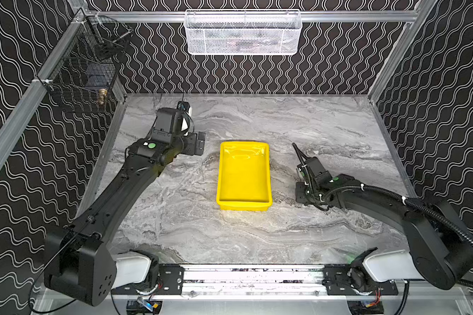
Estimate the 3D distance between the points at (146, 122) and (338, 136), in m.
0.811
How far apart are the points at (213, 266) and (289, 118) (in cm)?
65.5
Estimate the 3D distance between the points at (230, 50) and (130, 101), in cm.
56.7
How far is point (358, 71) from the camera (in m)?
1.169
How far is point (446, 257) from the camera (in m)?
0.435
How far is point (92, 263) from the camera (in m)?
0.393
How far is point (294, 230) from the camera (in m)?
0.857
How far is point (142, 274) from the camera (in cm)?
62.9
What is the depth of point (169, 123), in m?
0.614
